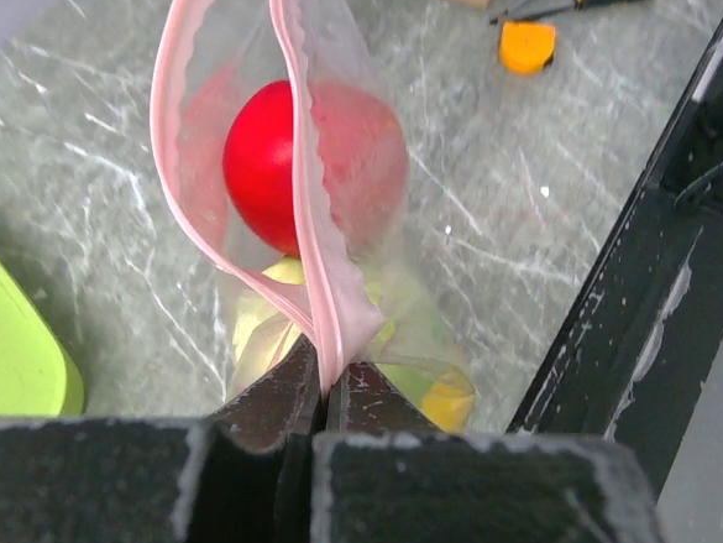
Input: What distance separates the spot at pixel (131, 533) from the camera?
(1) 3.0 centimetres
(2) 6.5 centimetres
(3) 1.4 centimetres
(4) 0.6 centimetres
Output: 1
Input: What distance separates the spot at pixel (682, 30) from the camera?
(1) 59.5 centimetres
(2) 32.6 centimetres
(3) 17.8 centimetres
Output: 1
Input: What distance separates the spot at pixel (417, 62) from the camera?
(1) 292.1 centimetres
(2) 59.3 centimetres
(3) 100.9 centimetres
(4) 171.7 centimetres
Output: 2
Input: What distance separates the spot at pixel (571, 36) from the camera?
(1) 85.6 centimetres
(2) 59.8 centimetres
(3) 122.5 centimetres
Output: 2
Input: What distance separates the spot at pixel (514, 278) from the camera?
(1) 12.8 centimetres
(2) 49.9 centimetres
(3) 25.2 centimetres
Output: 2
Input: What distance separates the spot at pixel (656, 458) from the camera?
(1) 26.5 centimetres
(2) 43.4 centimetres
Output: 2
